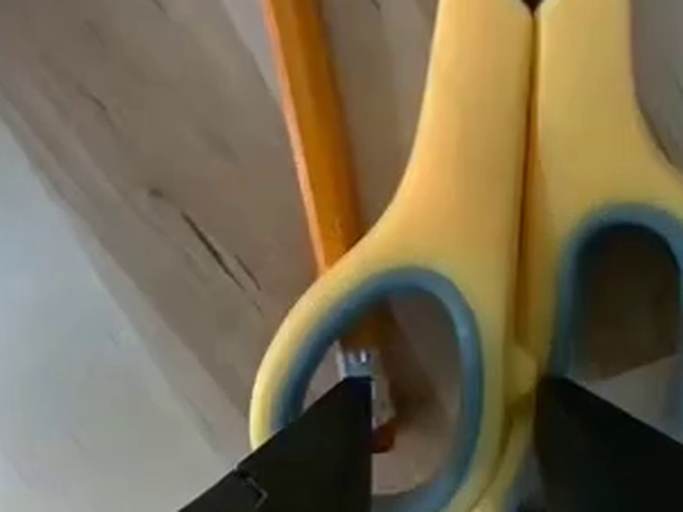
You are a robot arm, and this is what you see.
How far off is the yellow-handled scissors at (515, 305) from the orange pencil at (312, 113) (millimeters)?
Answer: ~41 mm.
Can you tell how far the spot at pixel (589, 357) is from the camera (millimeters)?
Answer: ~112 mm.
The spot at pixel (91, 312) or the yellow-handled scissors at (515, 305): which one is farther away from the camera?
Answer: The spot at pixel (91, 312).
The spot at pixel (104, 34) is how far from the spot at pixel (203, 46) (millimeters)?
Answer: ~16 mm.
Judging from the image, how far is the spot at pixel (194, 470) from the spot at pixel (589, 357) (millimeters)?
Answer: ~75 mm.
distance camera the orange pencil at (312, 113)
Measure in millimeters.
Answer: ~109 mm.
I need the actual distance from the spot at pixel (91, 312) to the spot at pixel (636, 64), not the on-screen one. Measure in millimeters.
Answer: ~98 mm.
